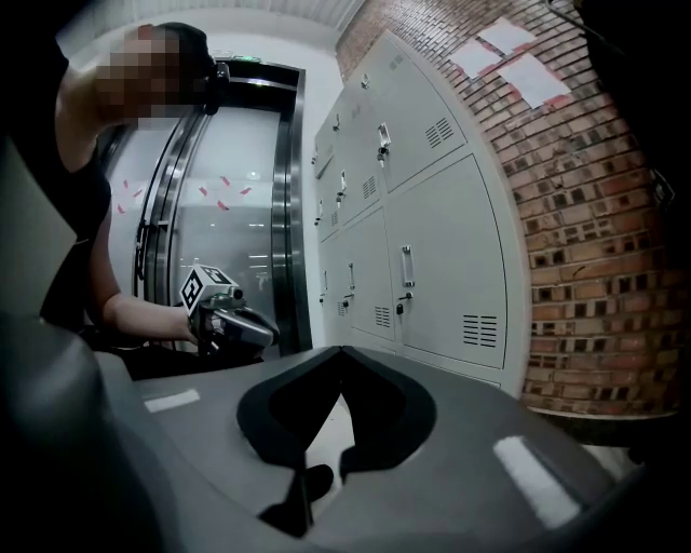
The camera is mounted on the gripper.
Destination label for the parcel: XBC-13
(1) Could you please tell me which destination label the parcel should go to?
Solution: XBC-13
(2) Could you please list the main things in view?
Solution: A person, metal cabinets, a glass door, a brick wall, papers and a gripper
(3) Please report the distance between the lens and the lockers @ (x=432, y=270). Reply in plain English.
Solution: Somewhere near 35.6 centimetres.
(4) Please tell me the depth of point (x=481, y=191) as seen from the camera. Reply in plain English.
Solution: 24.3 centimetres, roughly.
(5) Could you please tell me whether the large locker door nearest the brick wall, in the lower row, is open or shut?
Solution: The locker door is shut.
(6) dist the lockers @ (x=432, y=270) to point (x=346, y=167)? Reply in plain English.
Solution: Straight line: 61.0 centimetres.
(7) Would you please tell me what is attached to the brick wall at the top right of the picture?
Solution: White sheets of paper
